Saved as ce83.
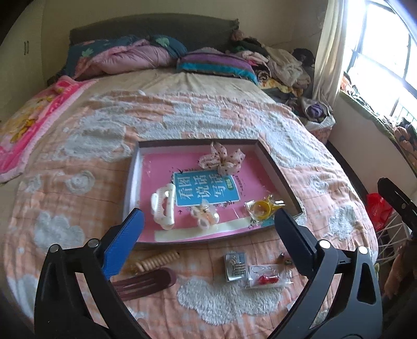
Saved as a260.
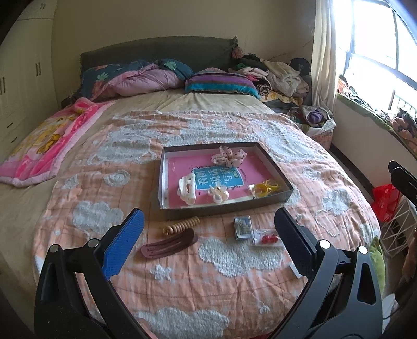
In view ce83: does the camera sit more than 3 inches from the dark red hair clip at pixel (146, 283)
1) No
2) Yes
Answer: 2
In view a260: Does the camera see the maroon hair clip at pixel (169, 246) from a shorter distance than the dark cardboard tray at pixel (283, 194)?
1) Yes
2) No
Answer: 1
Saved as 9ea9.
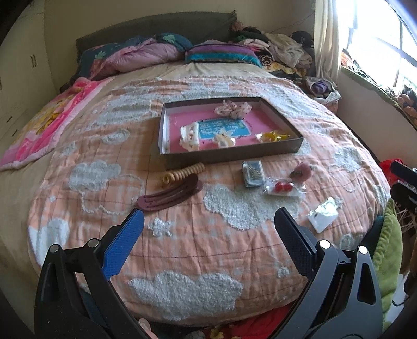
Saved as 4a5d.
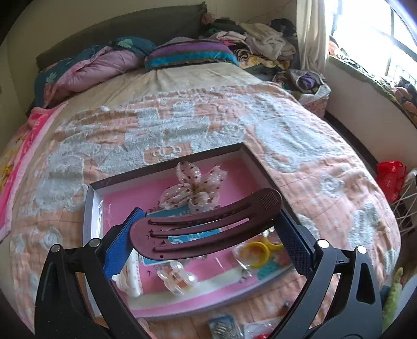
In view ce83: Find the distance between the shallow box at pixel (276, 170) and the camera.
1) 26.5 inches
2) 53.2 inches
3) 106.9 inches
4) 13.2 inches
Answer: 4
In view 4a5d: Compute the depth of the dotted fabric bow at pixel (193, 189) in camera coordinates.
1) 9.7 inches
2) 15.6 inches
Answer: 1
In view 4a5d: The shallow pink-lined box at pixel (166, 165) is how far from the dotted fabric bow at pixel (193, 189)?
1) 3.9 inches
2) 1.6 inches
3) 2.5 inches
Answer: 3
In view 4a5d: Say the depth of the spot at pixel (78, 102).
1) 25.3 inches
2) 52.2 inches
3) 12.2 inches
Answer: 1
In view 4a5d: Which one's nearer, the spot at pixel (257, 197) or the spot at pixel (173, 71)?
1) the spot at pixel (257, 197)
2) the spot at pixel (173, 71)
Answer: 1
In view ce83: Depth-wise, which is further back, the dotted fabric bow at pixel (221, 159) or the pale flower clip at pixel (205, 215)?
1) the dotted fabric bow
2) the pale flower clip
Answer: 1
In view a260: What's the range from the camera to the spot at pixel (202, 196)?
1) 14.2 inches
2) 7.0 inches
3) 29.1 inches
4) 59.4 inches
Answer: 1
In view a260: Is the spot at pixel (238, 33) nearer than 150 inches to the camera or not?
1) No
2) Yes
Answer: 2
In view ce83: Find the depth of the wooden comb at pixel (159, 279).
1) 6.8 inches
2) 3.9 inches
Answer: 1
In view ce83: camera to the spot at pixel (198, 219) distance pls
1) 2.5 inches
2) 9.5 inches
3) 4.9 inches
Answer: 2
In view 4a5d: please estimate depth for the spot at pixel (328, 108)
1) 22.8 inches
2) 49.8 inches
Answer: 2
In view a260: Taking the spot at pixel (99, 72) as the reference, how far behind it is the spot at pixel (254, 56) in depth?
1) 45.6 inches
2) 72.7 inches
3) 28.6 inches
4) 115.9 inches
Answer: 3
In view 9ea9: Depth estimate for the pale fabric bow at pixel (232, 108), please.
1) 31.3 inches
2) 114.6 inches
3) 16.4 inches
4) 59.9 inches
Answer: 3
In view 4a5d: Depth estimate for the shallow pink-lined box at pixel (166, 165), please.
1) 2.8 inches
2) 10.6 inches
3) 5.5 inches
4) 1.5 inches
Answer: 2
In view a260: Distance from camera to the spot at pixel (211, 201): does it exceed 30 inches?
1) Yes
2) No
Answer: 2
